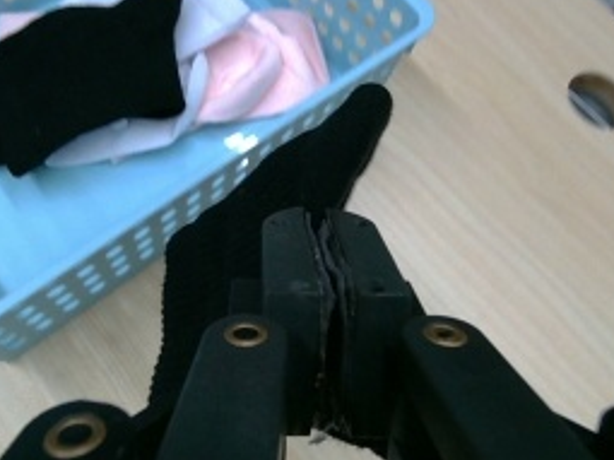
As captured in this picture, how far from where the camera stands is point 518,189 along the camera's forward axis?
35.1cm

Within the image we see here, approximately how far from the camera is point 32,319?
224 mm

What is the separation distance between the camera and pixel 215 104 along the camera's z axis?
0.312m

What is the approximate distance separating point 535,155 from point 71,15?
0.309m

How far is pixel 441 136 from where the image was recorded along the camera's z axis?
35.6cm

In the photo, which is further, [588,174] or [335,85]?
[588,174]

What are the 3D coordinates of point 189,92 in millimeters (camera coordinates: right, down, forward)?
(-71, -82, 306)

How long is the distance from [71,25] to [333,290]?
0.909 feet

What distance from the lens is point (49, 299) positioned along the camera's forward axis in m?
0.218

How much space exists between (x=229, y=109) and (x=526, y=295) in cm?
21.0

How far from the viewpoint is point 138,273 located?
0.279 metres

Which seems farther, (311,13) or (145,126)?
(311,13)

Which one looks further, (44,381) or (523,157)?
(523,157)

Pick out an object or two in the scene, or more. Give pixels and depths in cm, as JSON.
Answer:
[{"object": "basket", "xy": [338, 3], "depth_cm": 32.0}]

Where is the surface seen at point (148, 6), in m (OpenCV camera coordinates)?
(-0.093, -0.130, 0.295)

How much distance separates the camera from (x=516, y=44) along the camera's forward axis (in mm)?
399

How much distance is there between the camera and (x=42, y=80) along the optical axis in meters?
0.278

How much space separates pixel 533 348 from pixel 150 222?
8.93 inches
